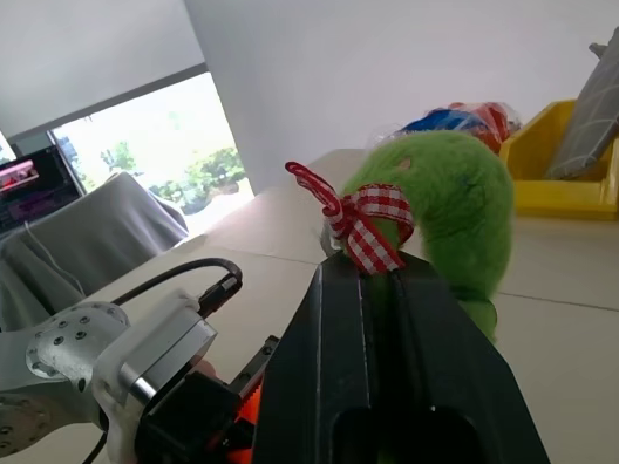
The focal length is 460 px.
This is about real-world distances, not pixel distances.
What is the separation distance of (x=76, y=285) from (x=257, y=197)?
16.70 inches

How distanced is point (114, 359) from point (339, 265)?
16.8 cm

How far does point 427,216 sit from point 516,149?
1.448 feet

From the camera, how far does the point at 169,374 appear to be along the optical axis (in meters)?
0.220

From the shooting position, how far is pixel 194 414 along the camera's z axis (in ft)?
0.733

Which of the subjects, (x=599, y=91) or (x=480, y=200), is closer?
(x=480, y=200)

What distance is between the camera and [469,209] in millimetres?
101

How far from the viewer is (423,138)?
4.11 inches

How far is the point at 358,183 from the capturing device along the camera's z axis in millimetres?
99

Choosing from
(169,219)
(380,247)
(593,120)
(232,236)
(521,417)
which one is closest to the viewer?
(521,417)

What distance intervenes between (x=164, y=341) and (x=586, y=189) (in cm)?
39.0

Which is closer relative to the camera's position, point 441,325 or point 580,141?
point 441,325

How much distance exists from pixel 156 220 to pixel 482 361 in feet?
3.669

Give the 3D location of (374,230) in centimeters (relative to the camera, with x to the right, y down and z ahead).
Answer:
(1.2, 0.0, 8.6)

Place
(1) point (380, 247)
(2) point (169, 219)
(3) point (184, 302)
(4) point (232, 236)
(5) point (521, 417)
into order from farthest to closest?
(2) point (169, 219) → (4) point (232, 236) → (3) point (184, 302) → (1) point (380, 247) → (5) point (521, 417)

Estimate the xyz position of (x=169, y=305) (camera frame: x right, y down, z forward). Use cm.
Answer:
(-6.8, 3.6, 23.1)

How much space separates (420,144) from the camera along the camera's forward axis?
0.103 meters

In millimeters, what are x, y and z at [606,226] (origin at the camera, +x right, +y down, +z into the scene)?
(269, -5, 405)

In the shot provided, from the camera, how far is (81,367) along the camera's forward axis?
0.251 m

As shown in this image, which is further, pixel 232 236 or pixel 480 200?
pixel 232 236

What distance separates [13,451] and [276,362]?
27.9cm

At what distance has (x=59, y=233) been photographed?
966 mm

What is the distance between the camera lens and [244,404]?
260mm
